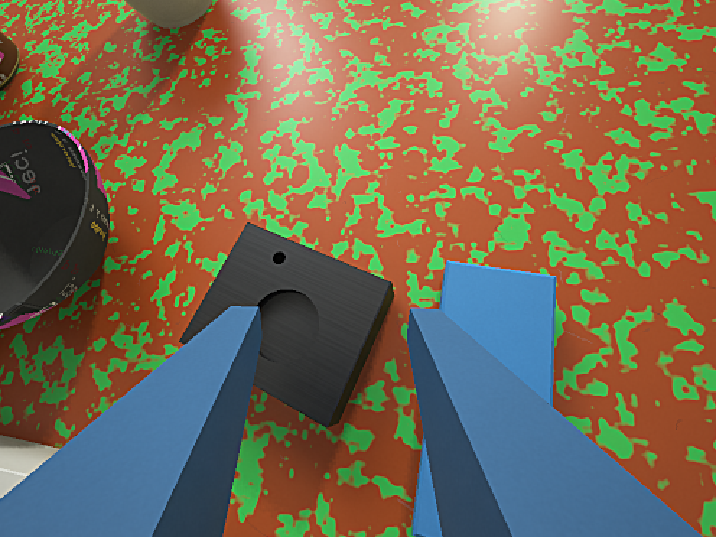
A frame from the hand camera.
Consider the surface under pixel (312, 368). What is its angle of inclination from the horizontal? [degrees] About 0 deg
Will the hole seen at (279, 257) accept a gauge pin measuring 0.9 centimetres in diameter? Nope
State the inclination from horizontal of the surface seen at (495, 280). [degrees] About 0 deg
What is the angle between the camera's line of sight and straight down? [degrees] About 18 deg
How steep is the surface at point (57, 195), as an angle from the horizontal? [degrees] About 49 deg
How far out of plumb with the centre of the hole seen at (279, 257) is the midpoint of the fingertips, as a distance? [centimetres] About 4.1 centimetres
